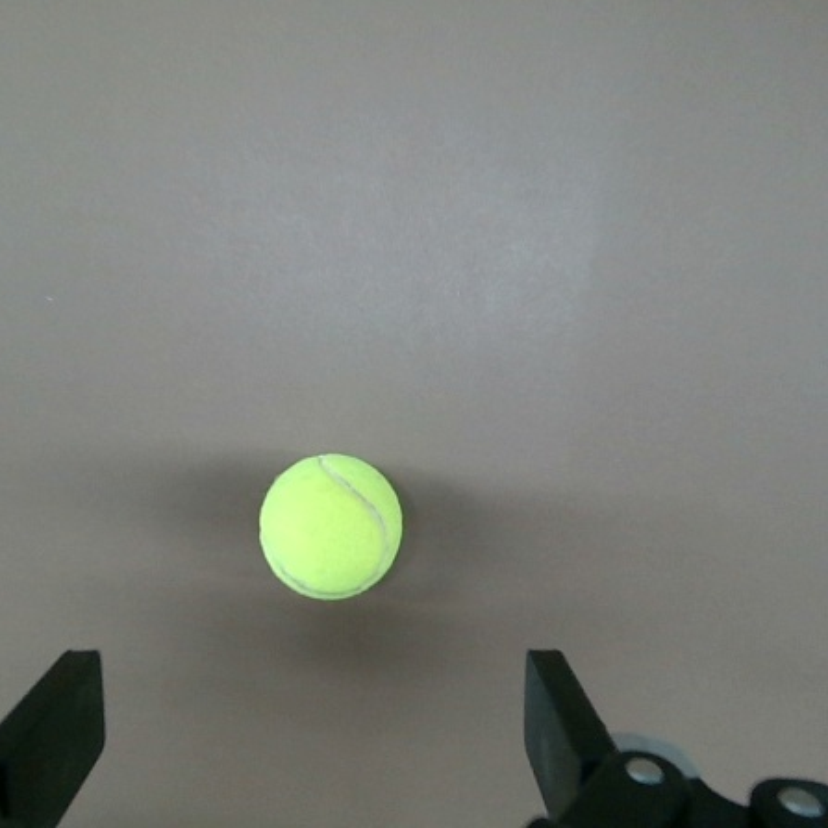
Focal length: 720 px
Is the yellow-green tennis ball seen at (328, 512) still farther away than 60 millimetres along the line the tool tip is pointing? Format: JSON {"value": true}
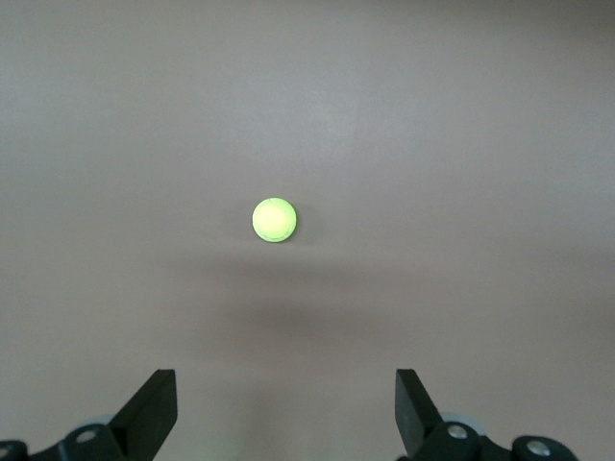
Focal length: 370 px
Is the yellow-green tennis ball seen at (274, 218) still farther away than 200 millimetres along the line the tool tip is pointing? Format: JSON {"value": true}
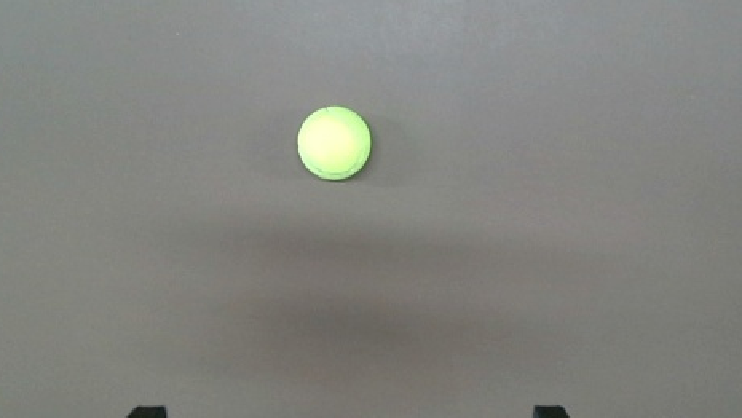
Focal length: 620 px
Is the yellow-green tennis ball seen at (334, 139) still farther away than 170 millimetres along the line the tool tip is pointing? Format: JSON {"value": true}
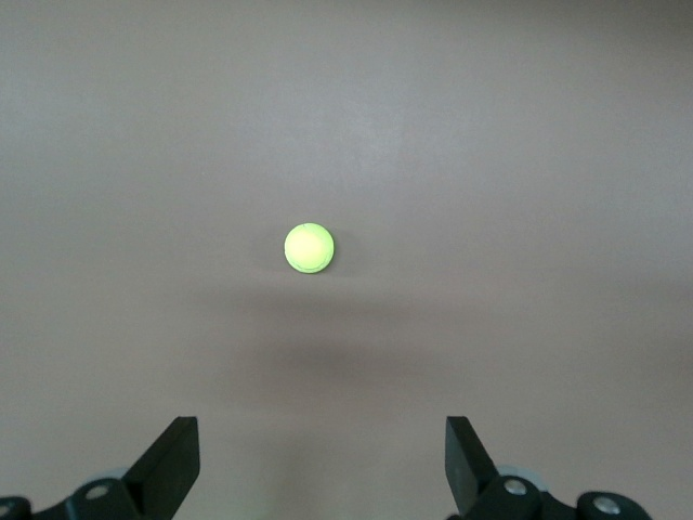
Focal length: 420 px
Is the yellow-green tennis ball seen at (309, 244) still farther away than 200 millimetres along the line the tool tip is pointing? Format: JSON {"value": true}
